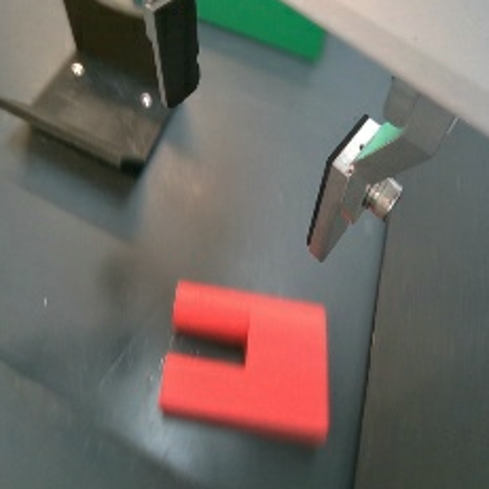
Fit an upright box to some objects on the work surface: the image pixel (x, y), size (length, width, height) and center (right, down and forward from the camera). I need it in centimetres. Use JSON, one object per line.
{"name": "red U-shaped block", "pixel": [280, 388], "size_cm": [9.8, 7.1, 2.4], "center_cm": [0.2, 4.9, 22.1]}

